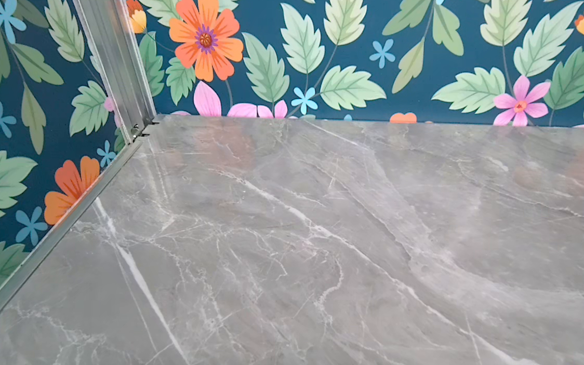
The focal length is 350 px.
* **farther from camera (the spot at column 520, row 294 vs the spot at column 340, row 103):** spot at column 340, row 103
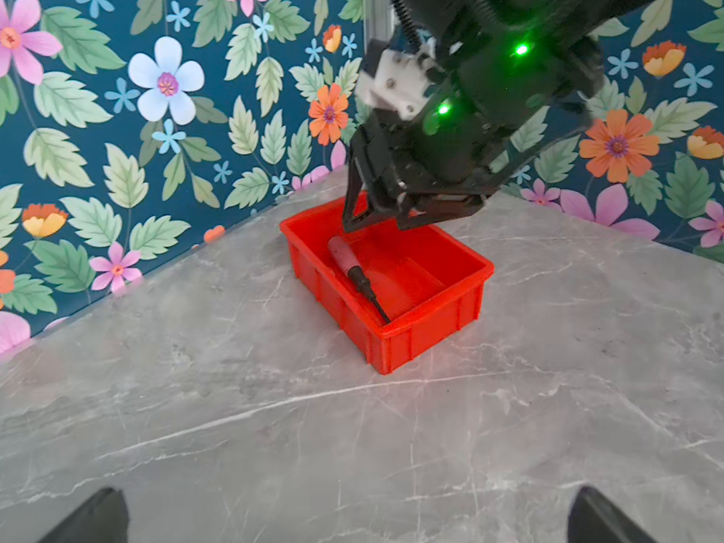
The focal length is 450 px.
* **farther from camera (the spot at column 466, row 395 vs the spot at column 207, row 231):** spot at column 207, row 231
